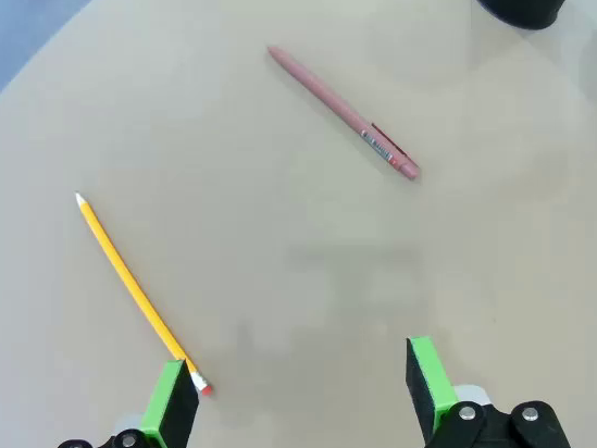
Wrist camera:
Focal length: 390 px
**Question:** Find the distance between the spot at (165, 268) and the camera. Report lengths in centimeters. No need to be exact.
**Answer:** Maybe 27 cm.

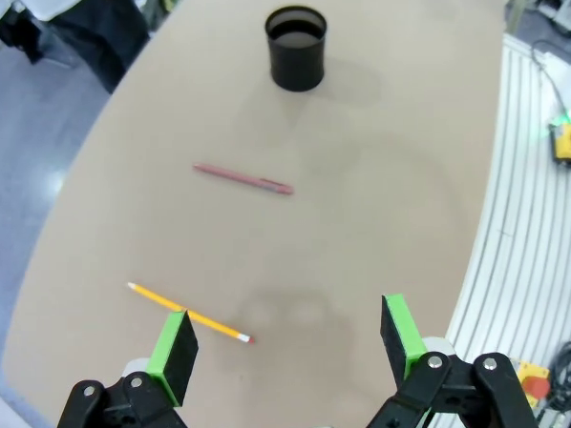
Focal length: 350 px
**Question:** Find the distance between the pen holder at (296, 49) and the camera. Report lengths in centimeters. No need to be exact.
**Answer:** Maybe 40 cm.

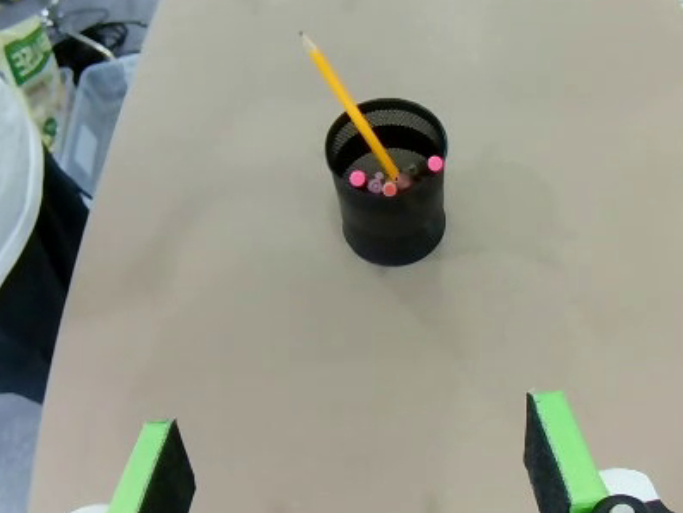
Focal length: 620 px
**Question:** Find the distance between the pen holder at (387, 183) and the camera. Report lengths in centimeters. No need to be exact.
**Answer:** Maybe 39 cm.

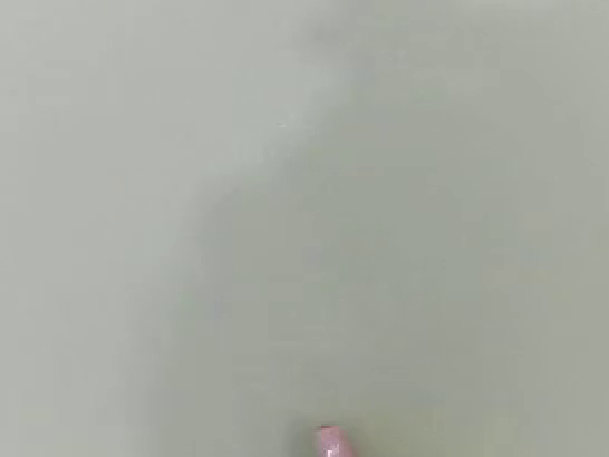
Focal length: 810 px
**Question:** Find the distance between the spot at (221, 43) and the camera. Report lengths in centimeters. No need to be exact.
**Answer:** Maybe 13 cm.

